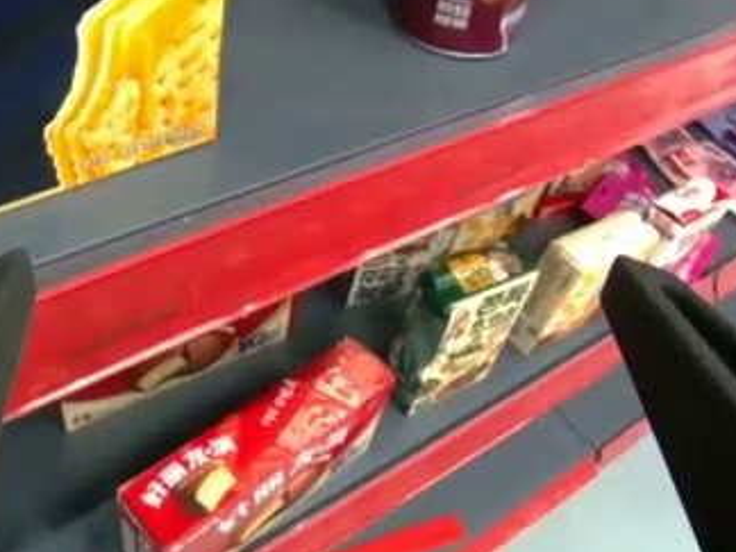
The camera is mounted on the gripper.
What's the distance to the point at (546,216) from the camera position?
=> 863 mm
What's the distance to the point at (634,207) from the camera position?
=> 854 mm
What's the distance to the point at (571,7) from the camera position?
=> 416 mm
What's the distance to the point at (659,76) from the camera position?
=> 407 mm
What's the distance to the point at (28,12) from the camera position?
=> 208 mm
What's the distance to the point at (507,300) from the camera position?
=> 629 mm
